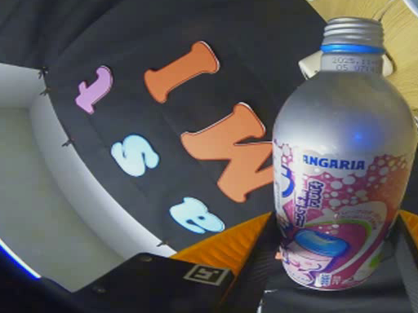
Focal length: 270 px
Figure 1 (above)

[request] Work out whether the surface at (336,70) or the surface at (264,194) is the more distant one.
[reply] the surface at (264,194)
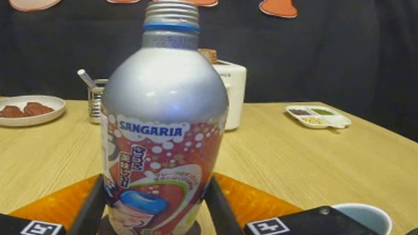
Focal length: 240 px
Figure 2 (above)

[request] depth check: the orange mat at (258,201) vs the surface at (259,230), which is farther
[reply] the orange mat at (258,201)
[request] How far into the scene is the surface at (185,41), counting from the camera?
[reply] 105mm
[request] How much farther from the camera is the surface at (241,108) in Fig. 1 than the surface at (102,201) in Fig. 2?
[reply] 686mm
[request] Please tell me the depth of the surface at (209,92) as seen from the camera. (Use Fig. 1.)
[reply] 833mm
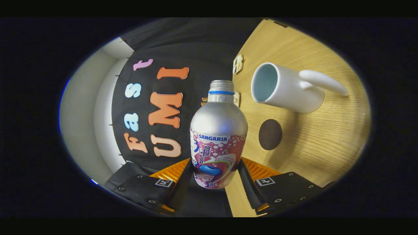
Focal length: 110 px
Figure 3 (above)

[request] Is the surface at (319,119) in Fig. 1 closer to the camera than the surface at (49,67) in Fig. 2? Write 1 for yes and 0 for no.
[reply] 1
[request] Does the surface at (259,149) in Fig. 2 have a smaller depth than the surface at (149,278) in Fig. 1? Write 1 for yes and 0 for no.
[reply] 0
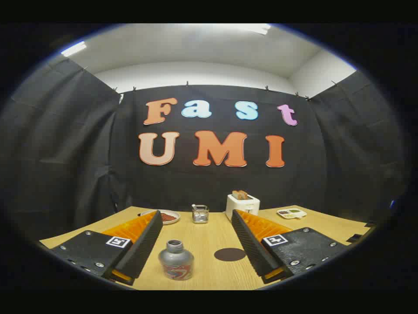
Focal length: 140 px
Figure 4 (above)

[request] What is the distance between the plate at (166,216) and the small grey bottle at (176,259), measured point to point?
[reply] 566mm
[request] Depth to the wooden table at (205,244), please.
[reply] 430mm
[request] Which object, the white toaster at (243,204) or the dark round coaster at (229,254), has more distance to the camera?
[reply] the white toaster
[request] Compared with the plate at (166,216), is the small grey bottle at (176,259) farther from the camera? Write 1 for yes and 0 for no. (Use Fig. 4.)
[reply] 0
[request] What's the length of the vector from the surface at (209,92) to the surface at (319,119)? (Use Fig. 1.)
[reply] 776mm
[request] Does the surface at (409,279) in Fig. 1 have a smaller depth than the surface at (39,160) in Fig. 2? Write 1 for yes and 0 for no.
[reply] 1
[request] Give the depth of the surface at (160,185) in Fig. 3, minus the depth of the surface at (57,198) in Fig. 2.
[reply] -34mm
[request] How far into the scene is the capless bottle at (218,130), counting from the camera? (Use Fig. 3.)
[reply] 95mm
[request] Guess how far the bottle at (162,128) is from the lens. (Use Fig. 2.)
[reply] 95mm
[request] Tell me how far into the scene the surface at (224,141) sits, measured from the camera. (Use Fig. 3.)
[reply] 97mm
